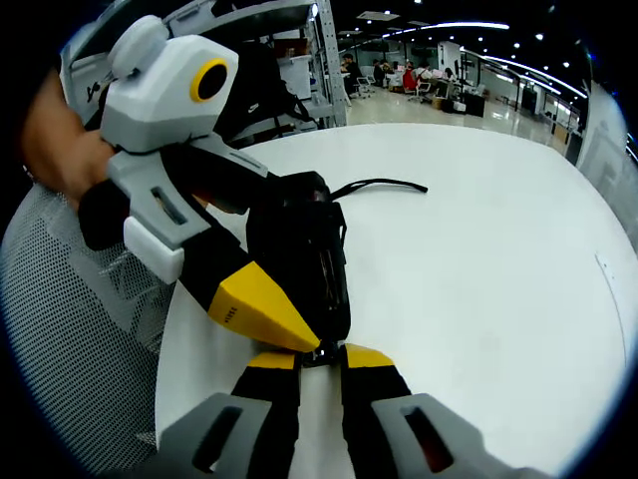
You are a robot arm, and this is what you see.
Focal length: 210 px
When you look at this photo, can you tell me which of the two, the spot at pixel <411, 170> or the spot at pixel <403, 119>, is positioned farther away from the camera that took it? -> The spot at pixel <403, 119>
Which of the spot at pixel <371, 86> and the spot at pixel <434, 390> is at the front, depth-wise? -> The spot at pixel <434, 390>
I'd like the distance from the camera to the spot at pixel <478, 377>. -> 91 mm
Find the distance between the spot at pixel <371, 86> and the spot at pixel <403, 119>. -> 2620 mm
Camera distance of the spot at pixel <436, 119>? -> 2531 mm
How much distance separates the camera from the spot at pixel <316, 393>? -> 107 mm
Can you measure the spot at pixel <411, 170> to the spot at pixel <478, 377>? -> 251 mm
